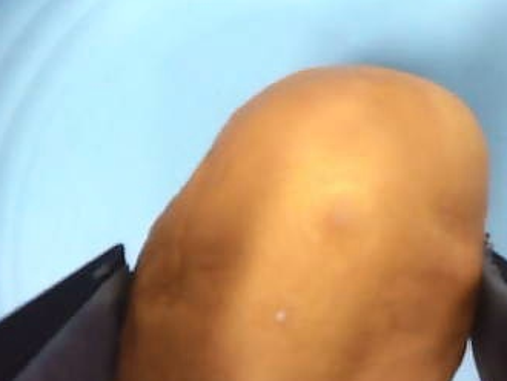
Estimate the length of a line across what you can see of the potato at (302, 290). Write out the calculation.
True size ≈ 5.7 cm
Endpoints: (138, 262), (473, 319)
Size in pixels = √((473 − 138)² + (319 − 262)²) = 340 px
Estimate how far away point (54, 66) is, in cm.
17.1
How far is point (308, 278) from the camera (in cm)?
10.0
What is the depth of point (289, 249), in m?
0.101
